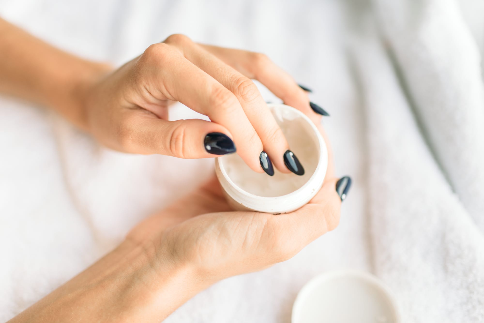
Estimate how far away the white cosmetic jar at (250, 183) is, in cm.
53.1
